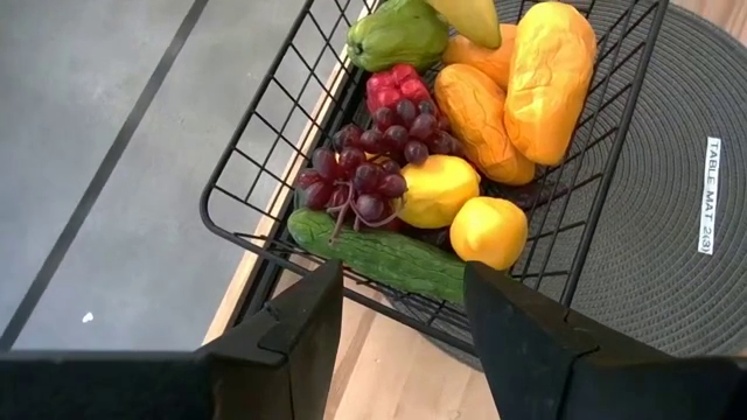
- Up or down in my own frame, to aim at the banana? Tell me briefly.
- Up.
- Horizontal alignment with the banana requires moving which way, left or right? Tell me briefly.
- Should be right.
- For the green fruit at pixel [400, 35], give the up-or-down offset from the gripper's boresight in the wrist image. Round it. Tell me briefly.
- Move 9 cm up.
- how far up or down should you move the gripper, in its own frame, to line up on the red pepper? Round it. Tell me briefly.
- A correction of 5 cm up.
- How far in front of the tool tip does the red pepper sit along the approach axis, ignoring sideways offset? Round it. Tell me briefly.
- 23 cm along the approach axis.
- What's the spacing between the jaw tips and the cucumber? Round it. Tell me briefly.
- Roughly 16 cm.
